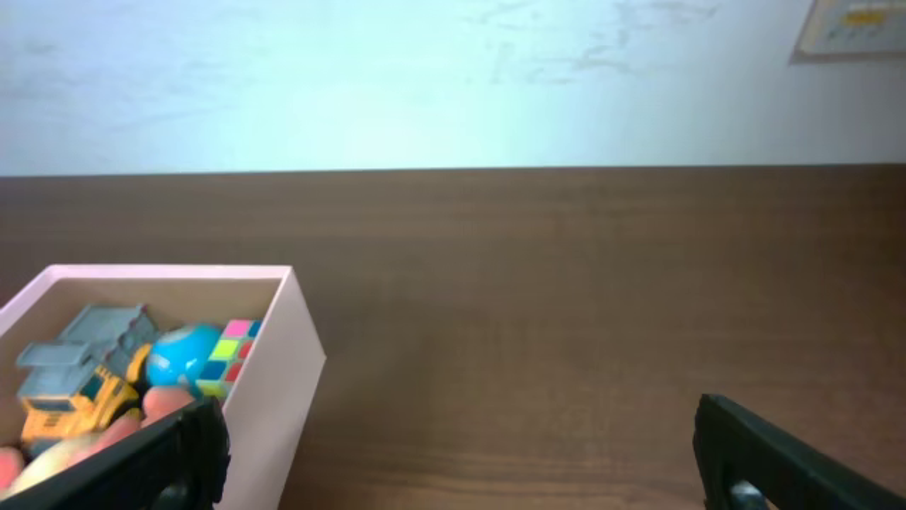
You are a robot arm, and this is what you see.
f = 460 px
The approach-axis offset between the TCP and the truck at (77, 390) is 0.159 m.
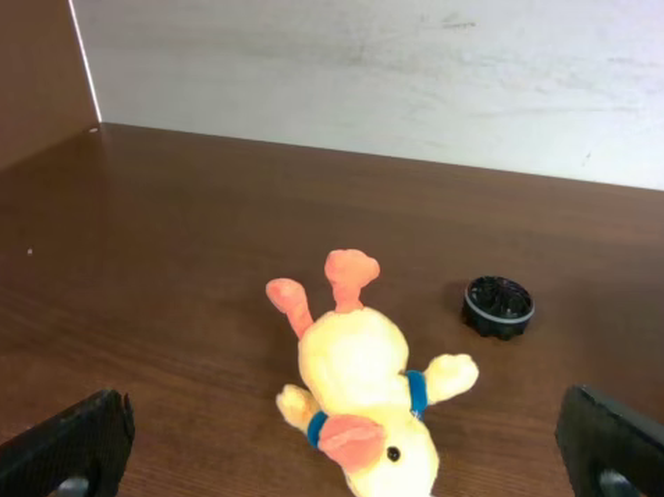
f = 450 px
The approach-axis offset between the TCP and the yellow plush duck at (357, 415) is 0.097 m.
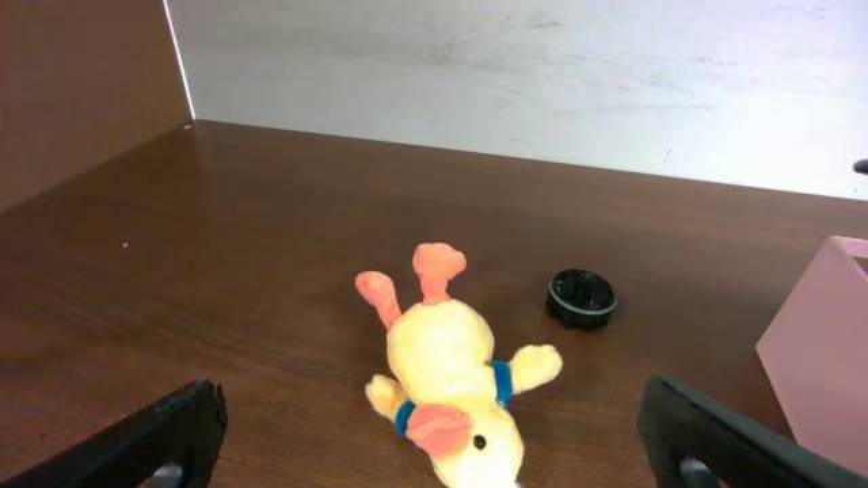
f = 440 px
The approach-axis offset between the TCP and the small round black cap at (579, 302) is 0.226 m.
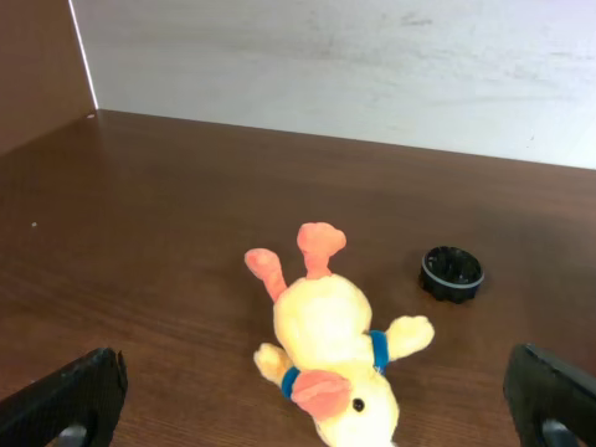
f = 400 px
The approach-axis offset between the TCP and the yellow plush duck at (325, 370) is 0.104 m.
